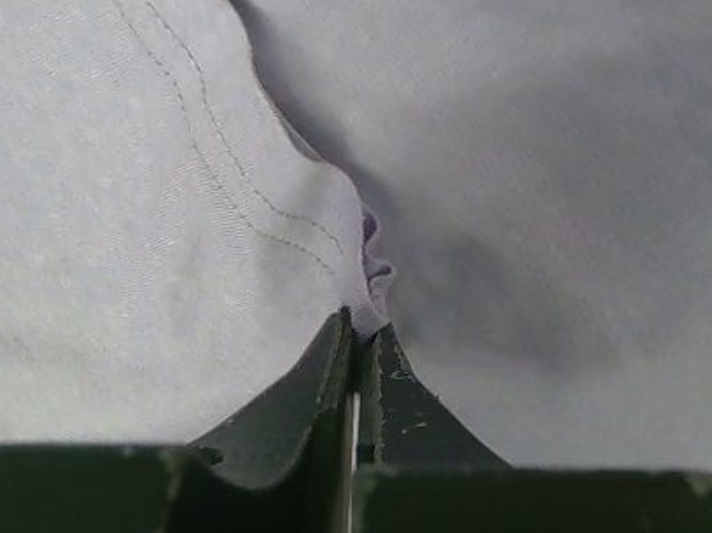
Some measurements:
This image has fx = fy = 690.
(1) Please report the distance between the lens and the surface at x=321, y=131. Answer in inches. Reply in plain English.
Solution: The depth is 6 inches.
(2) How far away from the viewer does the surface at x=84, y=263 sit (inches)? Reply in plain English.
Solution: It's roughly 6 inches from the lens.
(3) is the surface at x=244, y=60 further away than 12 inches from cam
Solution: no
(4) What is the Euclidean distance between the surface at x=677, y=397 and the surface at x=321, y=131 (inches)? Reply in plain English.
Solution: My estimate is 4 inches.
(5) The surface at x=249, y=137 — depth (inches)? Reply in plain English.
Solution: Looks like 6 inches.
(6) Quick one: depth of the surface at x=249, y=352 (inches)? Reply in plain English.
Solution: 6 inches or so.
